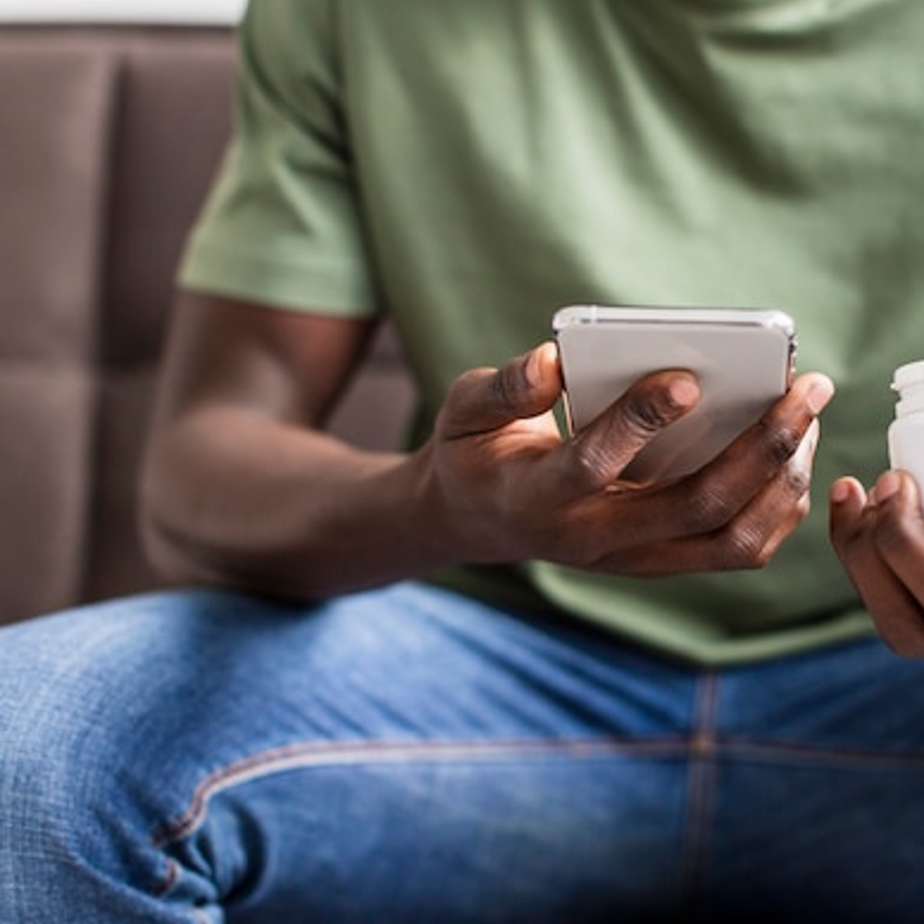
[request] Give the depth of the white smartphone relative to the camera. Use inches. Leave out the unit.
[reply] 29.0
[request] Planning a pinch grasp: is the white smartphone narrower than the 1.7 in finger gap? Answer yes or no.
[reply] No
